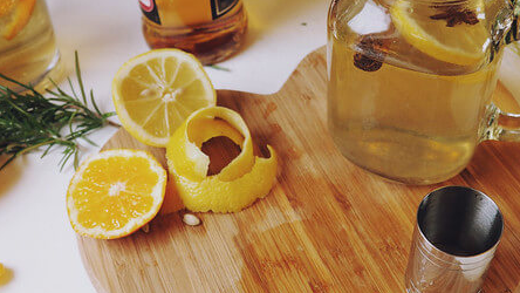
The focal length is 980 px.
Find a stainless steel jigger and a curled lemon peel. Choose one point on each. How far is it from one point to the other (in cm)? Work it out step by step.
Stainless steel jigger: pixel (452, 249), depth ≈ 47.0 cm
Curled lemon peel: pixel (231, 177), depth ≈ 48.0 cm
Offset in the image plane ≈ 11.2 cm
Depth offset = 48.0 − 47.0 = 1.0 cm
Total distance = √(offset in the image plane² + depth offset²) = √(11.2² + 1.0²) = 11.2 cm
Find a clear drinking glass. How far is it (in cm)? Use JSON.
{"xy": [433, 45], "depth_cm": 45.4}
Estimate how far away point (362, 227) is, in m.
0.49
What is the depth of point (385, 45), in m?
0.46
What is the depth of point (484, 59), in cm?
46.4
